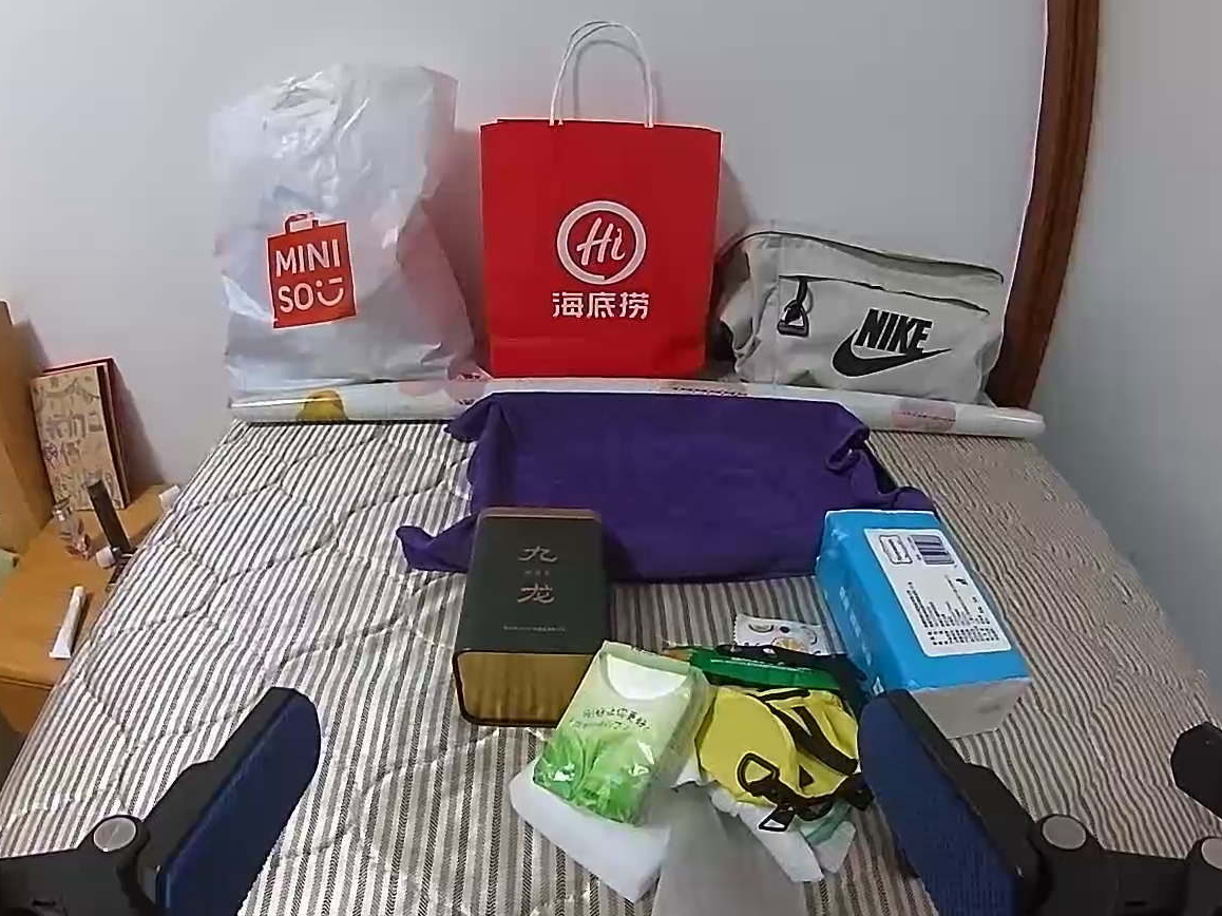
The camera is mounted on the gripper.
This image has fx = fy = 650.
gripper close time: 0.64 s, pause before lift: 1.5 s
Prompt: From the camera's point of view, which is nearer: the blue box at (919,616) or the purple towel at (676,495)?
Response: The blue box

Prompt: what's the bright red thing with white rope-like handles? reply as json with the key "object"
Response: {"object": "paper shopping bag"}

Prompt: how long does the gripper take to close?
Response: 0.64 s

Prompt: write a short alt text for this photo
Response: A robot gripper reaches over a striped bed holding assorted packages and a cloth, with shopping bags lined up against the wall.

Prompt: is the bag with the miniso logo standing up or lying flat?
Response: standing upright

